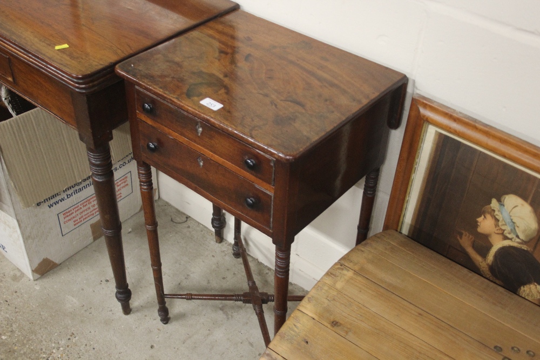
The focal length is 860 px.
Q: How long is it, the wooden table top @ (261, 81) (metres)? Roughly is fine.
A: Estimated 0.60 m.
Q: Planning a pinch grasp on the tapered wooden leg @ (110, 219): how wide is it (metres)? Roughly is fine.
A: Approximately 0.04 m.
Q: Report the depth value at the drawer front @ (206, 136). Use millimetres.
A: Close to 1767 mm.
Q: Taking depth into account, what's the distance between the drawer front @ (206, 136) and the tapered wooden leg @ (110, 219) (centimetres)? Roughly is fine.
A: Roughly 48 cm in a straight line.
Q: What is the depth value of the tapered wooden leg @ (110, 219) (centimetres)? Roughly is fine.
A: Maybe 213 cm.
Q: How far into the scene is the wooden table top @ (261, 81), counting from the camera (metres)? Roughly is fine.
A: Roughly 1.83 m.
